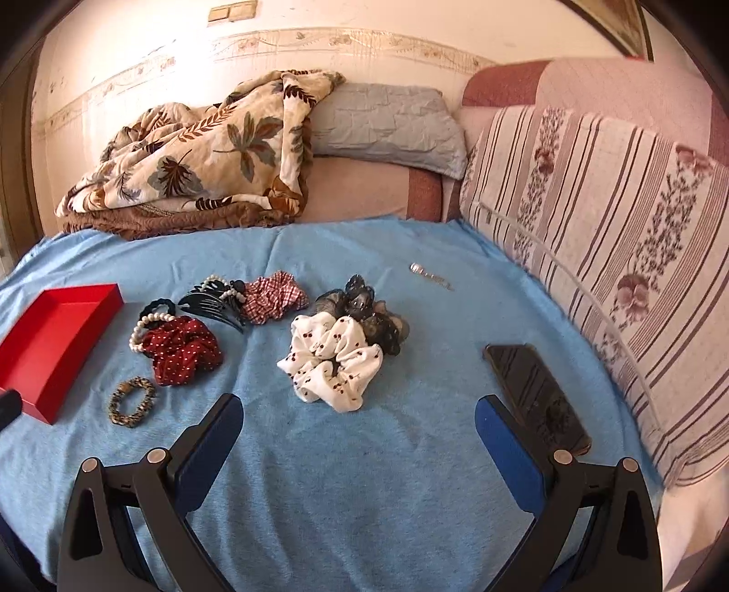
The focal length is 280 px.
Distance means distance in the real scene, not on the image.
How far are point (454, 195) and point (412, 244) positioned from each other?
0.250 metres

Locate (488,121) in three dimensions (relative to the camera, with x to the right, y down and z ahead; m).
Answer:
(0.311, -0.465, 0.501)

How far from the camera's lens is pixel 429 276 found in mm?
430

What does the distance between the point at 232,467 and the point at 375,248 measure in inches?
16.41

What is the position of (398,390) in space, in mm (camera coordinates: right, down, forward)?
(36, 71, 253)

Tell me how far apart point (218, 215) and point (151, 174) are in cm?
20.2

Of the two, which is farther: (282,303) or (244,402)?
(282,303)

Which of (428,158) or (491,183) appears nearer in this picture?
(491,183)

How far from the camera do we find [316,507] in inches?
6.36

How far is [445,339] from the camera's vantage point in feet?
1.038

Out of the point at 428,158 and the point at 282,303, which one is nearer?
the point at 282,303

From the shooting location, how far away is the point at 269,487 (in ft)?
0.554

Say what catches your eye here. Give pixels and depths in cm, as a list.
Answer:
- checked scrunchie (271, 296): 32.0 cm
- red dotted scrunchie (185, 349): 23.7 cm
- leopard scrunchie (132, 402): 20.1 cm
- silver pin (431, 276): 43.2 cm
- blue pillow (387, 128): 51.7 cm
- black comb clip (212, 305): 30.4 cm

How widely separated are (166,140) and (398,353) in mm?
745

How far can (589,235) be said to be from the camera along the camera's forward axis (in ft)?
0.907

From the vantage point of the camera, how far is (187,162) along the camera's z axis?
0.449 m

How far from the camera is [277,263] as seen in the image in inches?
17.03

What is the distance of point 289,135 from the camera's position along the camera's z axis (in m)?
0.461
